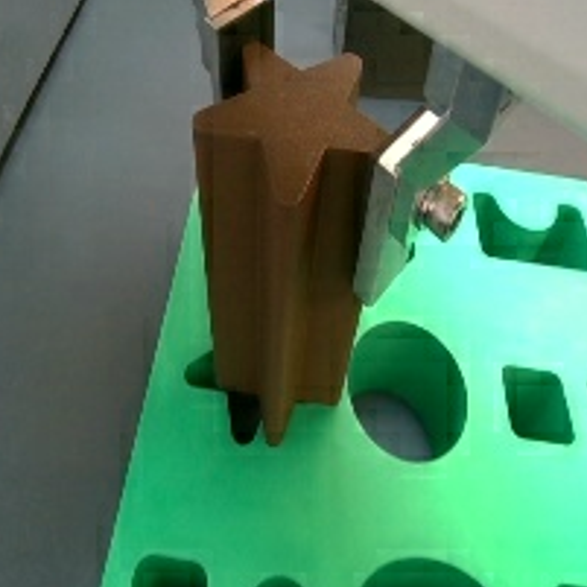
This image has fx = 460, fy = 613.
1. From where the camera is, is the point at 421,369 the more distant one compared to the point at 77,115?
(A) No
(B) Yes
A
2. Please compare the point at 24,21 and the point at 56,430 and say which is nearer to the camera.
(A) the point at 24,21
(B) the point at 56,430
B
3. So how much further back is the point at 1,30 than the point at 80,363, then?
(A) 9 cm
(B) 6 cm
A
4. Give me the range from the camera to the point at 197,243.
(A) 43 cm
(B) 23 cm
B
